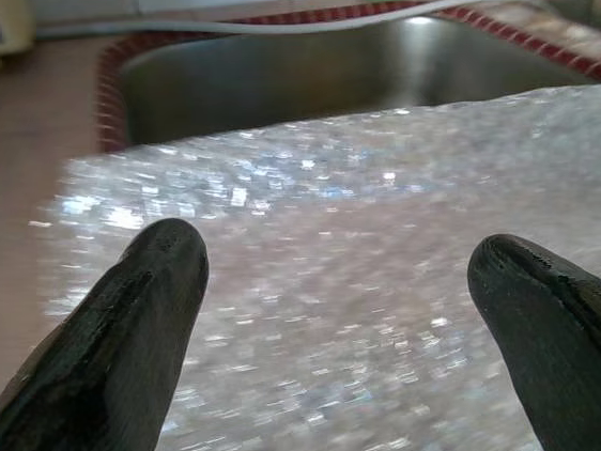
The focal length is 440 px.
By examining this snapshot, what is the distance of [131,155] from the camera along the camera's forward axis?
174 millimetres

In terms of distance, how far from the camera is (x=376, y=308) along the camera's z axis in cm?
14.8

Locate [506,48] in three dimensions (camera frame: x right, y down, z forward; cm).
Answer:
(22.7, -19.6, 47.0)

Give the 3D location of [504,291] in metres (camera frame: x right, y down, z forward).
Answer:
(0.042, 0.014, 0.089)

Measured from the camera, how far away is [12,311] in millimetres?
186

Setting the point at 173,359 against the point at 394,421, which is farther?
the point at 394,421

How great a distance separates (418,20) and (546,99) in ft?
1.198

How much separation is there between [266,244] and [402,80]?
483mm

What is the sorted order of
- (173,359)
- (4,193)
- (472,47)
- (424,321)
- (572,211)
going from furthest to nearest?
(472,47) → (4,193) → (572,211) → (424,321) → (173,359)

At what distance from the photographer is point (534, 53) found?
0.442 metres

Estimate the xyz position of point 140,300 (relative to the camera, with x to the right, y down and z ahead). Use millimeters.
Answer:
(-26, 12, 70)

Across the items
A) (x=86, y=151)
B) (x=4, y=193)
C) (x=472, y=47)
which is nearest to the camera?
(x=4, y=193)

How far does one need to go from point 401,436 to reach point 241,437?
0.045 meters

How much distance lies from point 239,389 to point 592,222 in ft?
0.539

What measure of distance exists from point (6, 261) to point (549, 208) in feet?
0.829

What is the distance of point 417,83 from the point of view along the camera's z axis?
58.1 cm

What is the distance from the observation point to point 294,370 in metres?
0.133

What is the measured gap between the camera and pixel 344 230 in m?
0.176

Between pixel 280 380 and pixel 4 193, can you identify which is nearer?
pixel 280 380

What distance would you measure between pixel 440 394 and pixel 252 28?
17.89 inches

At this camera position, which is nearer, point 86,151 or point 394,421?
point 394,421

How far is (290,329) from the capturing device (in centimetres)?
14.2

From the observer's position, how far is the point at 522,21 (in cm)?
49.9
